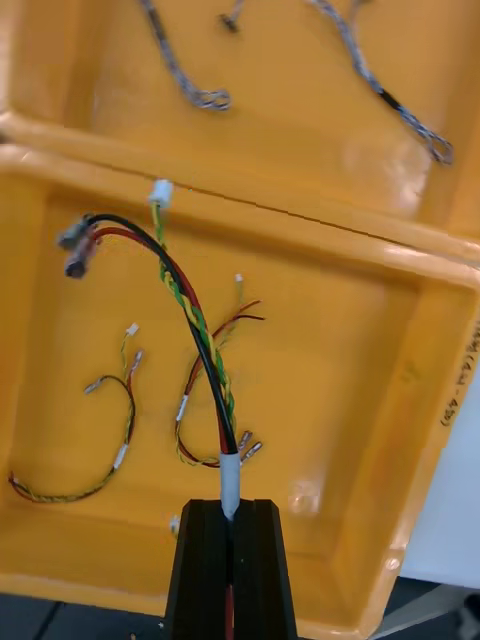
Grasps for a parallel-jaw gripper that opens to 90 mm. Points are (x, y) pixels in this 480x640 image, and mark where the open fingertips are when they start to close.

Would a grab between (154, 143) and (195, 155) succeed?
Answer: No

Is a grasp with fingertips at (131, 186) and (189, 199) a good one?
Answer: Yes

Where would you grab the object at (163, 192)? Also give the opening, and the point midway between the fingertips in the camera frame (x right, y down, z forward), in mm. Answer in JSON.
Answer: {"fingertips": [[139, 196], [178, 210]], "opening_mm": 24, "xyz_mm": [-43, -68, 231]}

